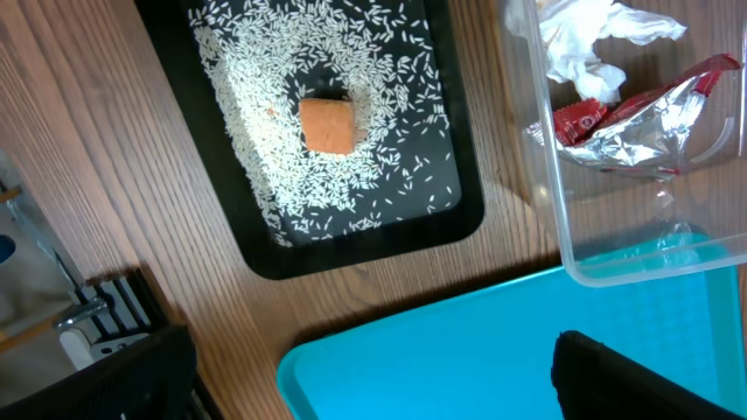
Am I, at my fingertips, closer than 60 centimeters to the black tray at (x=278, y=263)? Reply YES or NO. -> YES
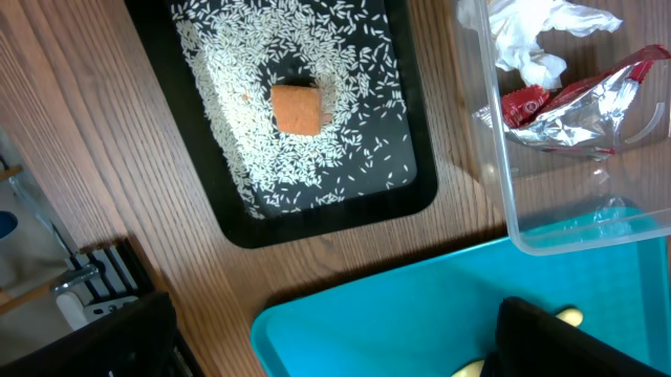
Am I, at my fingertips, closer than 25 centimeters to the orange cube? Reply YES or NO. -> YES
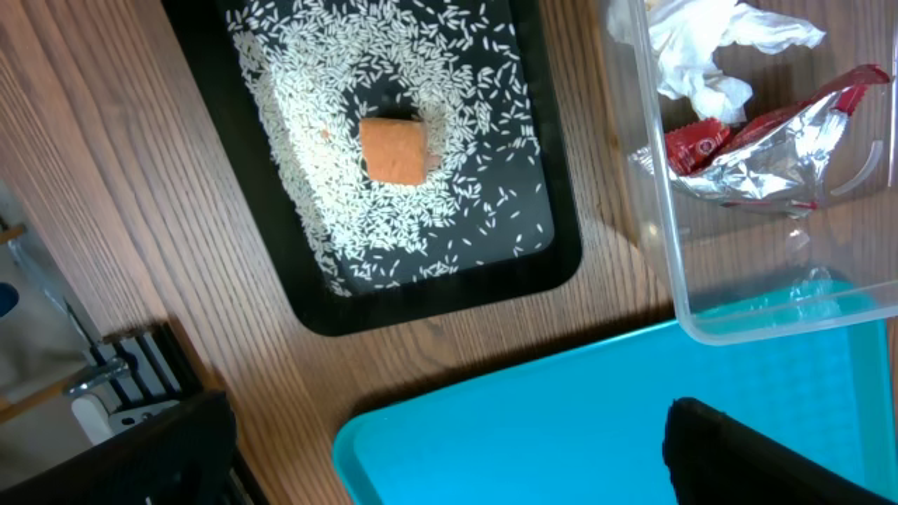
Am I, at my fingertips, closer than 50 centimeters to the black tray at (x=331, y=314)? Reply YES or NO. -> YES
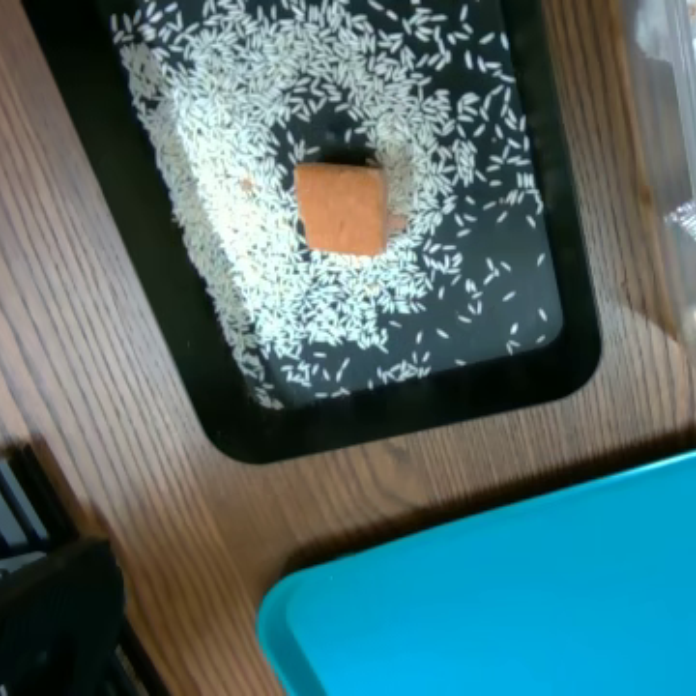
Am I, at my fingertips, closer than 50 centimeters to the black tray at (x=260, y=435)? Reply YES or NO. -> YES
